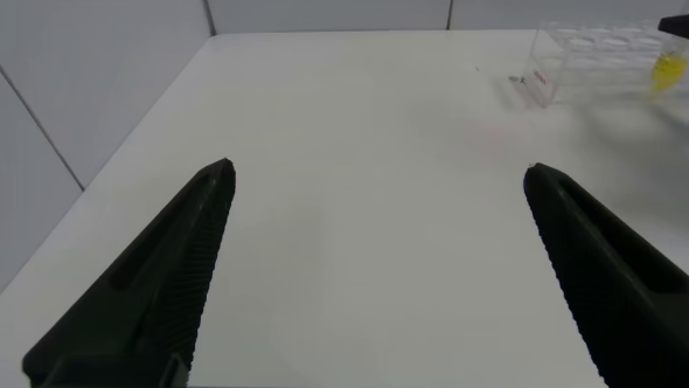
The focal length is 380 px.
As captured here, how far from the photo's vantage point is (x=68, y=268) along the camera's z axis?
28.9cm

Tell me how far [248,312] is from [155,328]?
0.200 meters

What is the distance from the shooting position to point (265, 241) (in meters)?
0.303

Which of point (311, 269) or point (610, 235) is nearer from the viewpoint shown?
point (610, 235)

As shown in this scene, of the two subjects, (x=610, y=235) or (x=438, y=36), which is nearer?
(x=610, y=235)

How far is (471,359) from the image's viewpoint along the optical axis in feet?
0.762

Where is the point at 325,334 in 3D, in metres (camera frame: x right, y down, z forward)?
(-0.012, 0.091, 0.246)

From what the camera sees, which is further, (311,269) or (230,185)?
(311,269)

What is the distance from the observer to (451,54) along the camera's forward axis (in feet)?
1.789

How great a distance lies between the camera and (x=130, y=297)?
0.229 ft

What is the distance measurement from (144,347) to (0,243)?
29.5 centimetres

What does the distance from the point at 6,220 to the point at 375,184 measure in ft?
0.940

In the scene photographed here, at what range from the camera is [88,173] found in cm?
35.4

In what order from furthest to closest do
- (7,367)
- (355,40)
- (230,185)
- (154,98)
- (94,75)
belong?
(355,40) → (154,98) → (94,75) → (7,367) → (230,185)

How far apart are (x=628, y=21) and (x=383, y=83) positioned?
1.492ft

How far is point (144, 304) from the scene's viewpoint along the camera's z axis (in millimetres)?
68

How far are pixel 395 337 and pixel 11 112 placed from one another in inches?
12.51

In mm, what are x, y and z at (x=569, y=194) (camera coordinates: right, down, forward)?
(59, 0, 99)

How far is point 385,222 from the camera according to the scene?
313 millimetres

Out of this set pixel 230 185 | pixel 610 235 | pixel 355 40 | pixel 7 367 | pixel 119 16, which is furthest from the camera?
pixel 355 40

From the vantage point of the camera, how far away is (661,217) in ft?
1.020

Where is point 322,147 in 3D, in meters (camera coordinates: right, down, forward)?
(-0.022, -0.048, 0.390)

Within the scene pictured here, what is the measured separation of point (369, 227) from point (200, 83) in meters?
0.333
